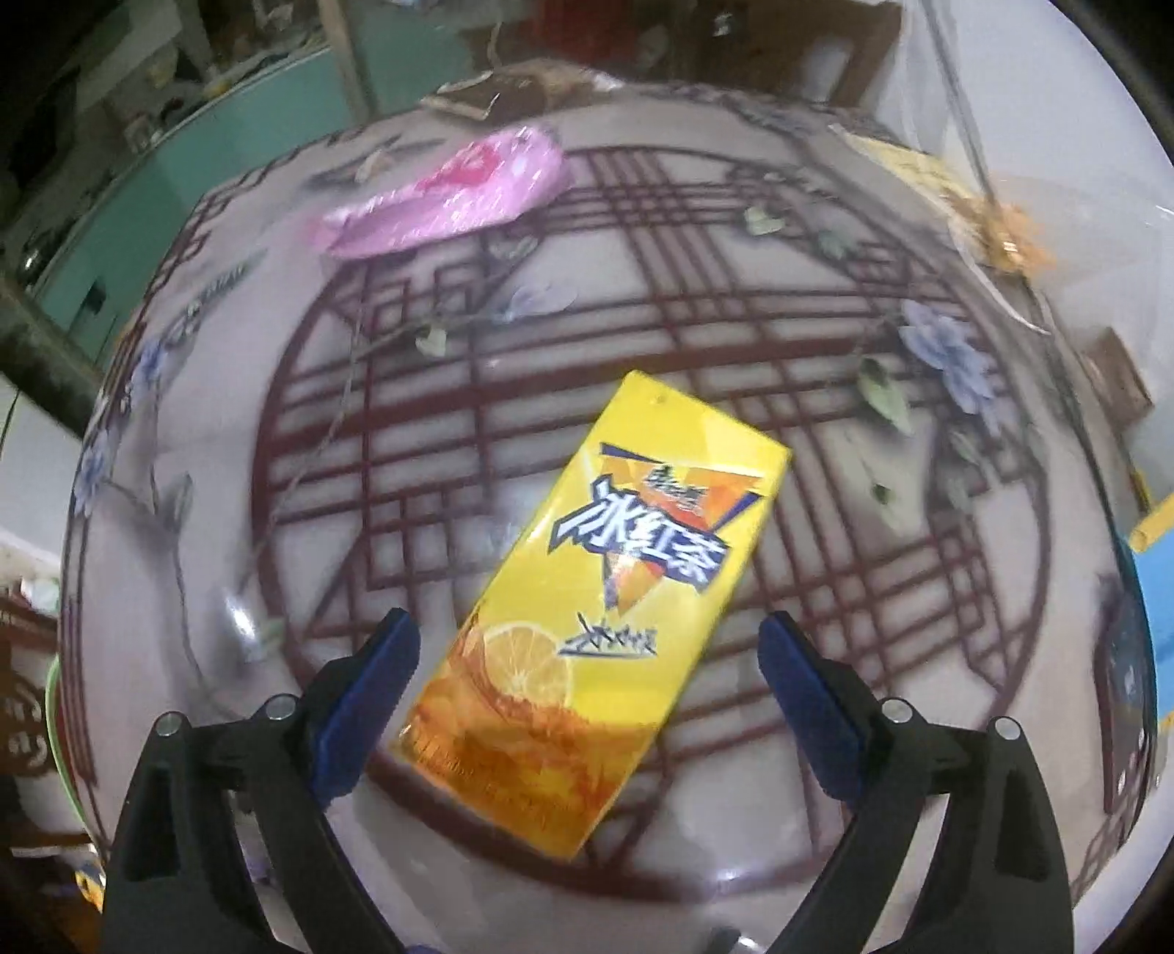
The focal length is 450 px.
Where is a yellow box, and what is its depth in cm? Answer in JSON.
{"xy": [572, 657], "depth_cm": 10.6}
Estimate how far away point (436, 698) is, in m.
0.101
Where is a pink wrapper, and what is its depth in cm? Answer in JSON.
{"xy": [507, 173], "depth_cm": 19.8}
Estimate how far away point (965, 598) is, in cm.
14.3
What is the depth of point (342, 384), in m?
0.181
